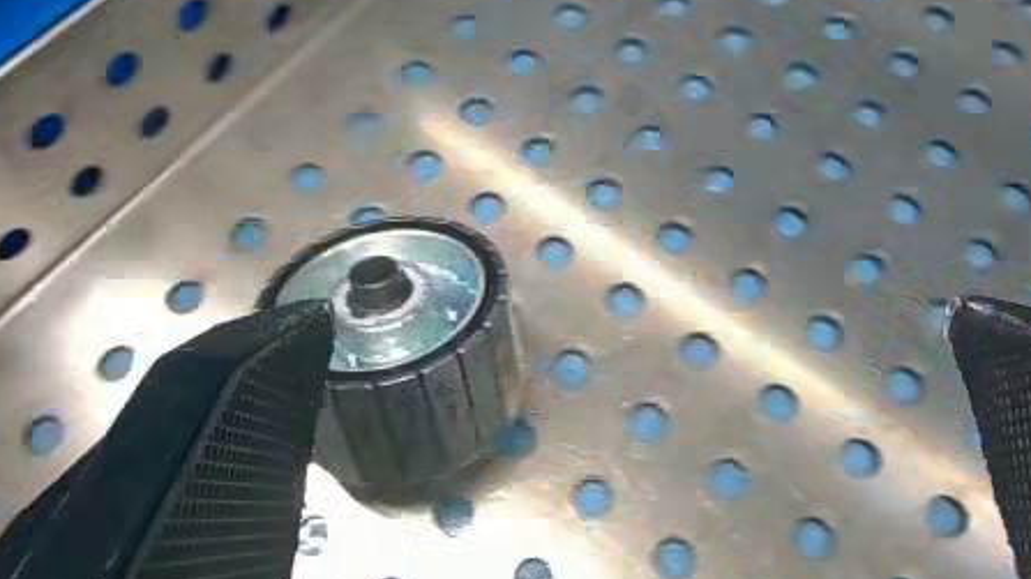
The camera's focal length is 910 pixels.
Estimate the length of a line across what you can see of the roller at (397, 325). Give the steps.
Actual size ≈ 4.7 cm
Edges: (362, 226), (453, 480)
Size in pixels = √((453 − 362)² + (480 − 226)²) = 270 px
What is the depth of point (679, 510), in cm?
15.5
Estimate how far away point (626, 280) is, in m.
0.176
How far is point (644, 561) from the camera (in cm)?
15.1
